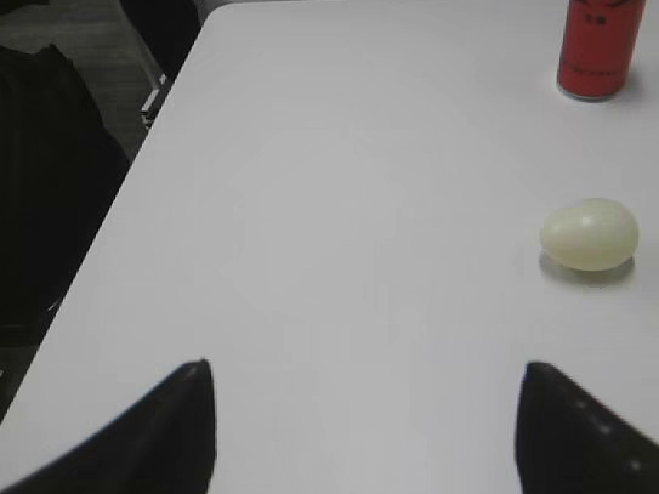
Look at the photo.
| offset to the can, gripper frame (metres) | right by 0.18, up by 0.06, forward by 0.37 |
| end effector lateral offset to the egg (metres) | right by 0.14 |
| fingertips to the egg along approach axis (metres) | 0.23 |
